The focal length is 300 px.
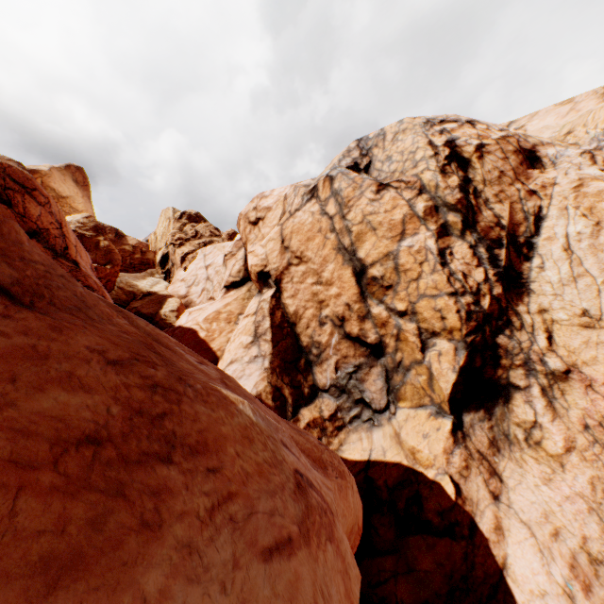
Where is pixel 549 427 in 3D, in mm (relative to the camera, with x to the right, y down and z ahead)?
(10632, 5367, 12961)

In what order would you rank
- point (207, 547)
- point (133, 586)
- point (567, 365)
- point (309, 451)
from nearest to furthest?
point (133, 586), point (207, 547), point (309, 451), point (567, 365)

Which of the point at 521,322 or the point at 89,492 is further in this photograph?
the point at 521,322

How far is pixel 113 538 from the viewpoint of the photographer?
1.22m

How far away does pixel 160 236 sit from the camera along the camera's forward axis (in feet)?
203

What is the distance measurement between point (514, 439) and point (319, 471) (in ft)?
40.5

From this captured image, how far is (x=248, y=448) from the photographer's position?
233 cm

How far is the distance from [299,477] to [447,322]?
1350 cm

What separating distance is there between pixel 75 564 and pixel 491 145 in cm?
2230

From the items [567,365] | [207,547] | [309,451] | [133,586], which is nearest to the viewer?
[133,586]

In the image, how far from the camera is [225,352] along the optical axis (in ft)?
64.4

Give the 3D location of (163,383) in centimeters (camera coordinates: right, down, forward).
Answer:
(-101, 60, 222)

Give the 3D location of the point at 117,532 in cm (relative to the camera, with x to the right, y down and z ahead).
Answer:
(-76, 95, 125)

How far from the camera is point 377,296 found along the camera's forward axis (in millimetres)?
16469

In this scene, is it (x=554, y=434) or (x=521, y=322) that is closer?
(x=554, y=434)

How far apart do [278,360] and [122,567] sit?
16584mm

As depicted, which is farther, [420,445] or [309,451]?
[420,445]

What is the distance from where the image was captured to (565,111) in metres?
44.2

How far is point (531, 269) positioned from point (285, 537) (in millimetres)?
18616

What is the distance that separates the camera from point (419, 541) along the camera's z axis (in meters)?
11.1

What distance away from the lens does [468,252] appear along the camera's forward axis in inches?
607

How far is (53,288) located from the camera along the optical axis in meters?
2.35

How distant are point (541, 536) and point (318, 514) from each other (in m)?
12.8
